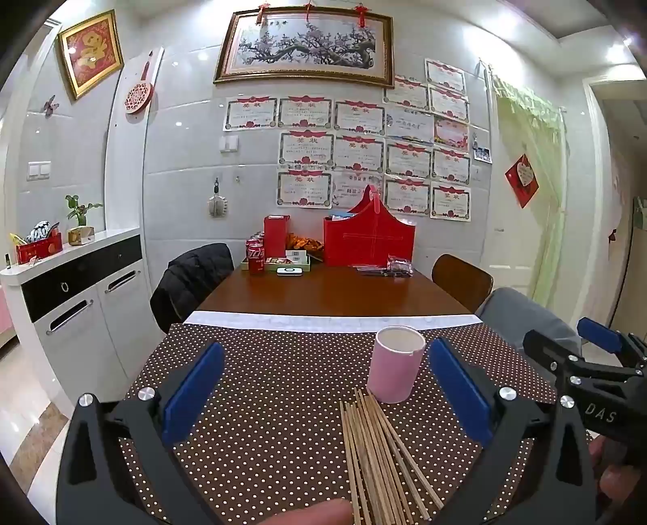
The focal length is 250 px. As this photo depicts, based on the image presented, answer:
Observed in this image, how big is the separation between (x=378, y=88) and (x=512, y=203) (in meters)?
1.20

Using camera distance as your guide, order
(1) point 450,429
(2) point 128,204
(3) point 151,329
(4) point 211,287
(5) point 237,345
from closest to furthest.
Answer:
(1) point 450,429 < (5) point 237,345 < (4) point 211,287 < (2) point 128,204 < (3) point 151,329

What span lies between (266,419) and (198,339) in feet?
0.88

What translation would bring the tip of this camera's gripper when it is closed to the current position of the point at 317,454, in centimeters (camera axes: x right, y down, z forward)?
(-1.0, 20.8, 13.2)

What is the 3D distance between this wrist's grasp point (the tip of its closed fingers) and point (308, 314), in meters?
0.53

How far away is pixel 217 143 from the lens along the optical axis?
108.1 cm

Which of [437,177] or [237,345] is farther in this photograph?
[437,177]

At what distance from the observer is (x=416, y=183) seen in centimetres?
120.9

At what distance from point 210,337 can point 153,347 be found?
121.2 cm

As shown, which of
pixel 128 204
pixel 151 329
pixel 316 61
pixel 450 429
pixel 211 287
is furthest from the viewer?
pixel 151 329

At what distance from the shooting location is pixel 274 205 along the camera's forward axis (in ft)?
3.94

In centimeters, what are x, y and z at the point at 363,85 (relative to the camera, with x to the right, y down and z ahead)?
(20.1, -97.8, 103.2)

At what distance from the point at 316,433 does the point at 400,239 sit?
0.94 metres

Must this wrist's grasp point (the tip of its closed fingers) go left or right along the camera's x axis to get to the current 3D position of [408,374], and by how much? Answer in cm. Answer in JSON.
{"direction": "right", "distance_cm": 12.4}

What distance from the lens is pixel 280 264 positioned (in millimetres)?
1006

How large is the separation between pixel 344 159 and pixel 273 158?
35.3 centimetres

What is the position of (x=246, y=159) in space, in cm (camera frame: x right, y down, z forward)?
(-39.7, -55.8, 112.1)

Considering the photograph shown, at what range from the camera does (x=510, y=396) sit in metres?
0.06

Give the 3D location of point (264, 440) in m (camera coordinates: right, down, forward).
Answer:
(-0.085, 0.235, 0.277)

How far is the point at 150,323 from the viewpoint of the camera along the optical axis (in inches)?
50.07

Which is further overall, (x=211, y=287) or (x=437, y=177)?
(x=437, y=177)

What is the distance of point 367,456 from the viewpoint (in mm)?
255

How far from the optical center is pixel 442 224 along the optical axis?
1.28 m

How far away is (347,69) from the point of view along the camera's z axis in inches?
38.92

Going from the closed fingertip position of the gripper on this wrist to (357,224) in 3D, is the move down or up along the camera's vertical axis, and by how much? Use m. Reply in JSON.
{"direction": "up", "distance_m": 0.232}

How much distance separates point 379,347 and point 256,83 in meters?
1.34

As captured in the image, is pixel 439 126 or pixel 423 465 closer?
pixel 423 465
